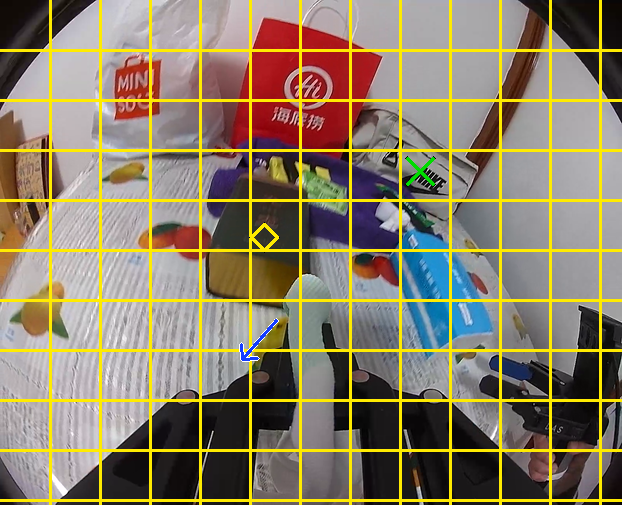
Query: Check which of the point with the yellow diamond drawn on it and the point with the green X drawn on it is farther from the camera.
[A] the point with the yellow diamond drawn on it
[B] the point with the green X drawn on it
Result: B
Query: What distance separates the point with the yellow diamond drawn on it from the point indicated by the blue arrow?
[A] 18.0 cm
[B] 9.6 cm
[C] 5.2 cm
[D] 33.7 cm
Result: B
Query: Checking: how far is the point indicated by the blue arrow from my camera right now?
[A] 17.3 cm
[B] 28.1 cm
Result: A
